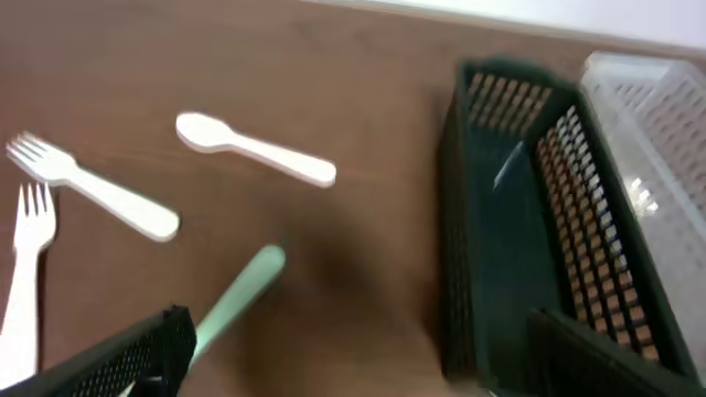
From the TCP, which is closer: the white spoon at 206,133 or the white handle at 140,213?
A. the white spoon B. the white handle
B. the white handle

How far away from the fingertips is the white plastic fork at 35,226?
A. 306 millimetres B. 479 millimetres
A. 306 millimetres

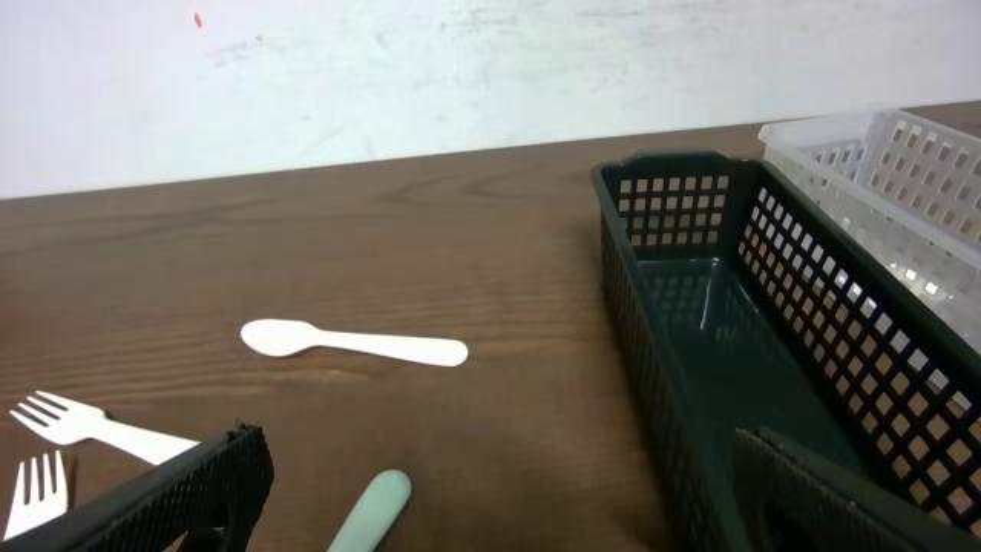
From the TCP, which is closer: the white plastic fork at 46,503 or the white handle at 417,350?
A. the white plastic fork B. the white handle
B. the white handle

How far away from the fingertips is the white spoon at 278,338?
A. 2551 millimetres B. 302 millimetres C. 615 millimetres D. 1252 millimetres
B. 302 millimetres

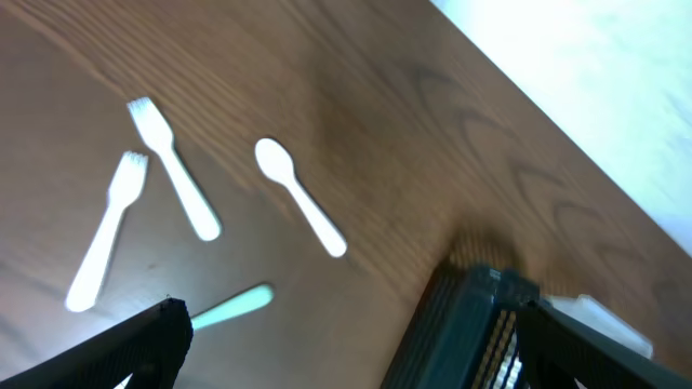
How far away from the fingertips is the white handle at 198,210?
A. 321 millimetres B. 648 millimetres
A. 321 millimetres

